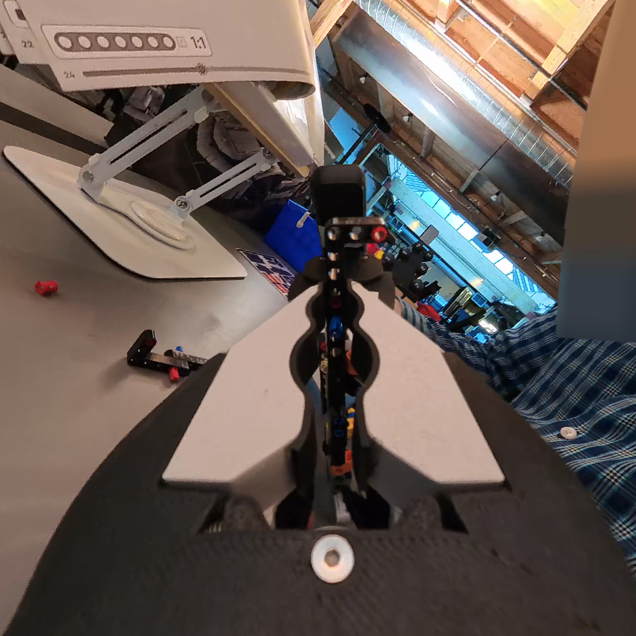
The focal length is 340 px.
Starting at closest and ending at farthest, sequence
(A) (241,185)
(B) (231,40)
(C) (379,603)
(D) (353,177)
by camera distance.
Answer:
(C) (379,603) < (B) (231,40) < (D) (353,177) < (A) (241,185)

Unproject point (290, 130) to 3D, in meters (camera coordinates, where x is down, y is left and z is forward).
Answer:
(-0.184, 0.027, 0.339)

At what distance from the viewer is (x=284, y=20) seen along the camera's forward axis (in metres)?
0.240

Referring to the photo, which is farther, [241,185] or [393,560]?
[241,185]

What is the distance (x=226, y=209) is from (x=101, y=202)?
0.358 m

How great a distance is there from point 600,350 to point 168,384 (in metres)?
0.354

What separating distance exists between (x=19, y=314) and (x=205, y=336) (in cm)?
12.2

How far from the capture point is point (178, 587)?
0.047 meters

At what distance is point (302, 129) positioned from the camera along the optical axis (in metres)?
0.427

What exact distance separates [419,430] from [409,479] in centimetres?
1.1

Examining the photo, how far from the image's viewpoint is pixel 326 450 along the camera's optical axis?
0.141 metres

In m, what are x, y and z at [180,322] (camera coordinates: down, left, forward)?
(0.004, 0.110, 0.282)

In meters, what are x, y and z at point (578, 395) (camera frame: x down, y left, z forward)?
(0.069, -0.231, 0.291)

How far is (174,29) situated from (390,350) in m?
0.213

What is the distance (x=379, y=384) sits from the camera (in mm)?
83

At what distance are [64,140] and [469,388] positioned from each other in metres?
0.513

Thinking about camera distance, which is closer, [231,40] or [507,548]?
[507,548]

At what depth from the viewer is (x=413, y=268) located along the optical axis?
2052 mm

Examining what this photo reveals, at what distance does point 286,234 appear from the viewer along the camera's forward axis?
2.375 ft

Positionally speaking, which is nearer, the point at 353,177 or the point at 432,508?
the point at 432,508

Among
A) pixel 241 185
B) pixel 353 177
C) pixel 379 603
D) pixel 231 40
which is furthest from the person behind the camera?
pixel 241 185

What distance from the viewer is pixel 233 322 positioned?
346 mm

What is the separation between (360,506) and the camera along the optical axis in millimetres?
149
